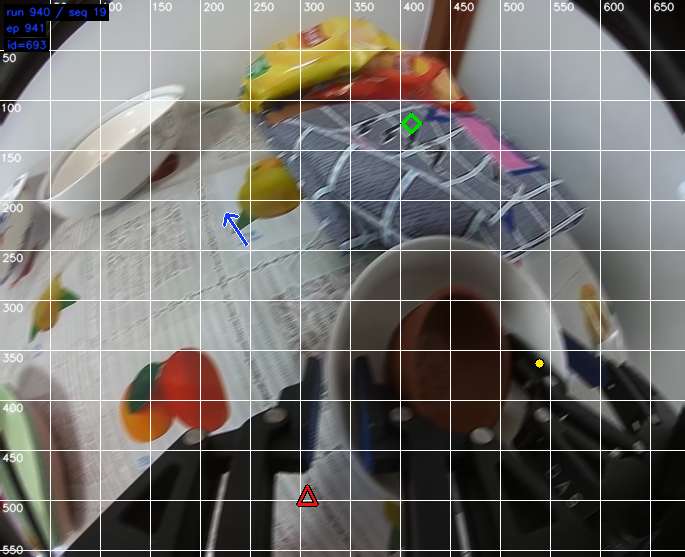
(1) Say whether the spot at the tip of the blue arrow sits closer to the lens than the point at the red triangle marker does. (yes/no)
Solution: no
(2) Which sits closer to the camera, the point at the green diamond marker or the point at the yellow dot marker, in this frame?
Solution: the point at the yellow dot marker
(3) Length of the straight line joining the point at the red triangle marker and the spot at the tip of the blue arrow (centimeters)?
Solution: about 20 cm
